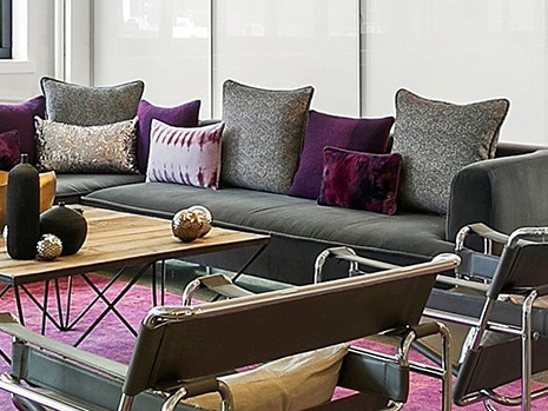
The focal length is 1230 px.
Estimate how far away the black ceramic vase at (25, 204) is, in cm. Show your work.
Edges: (23, 161), (22, 260)
Actual size ≈ 30.9 cm
Apparent size = √((23 − 22)² + (260 − 161)²) = 99 px
Distance from the camera = focal length × actual size ÷ apparent size = 1230 × 30.9 ÷ 99 = 383.9 cm
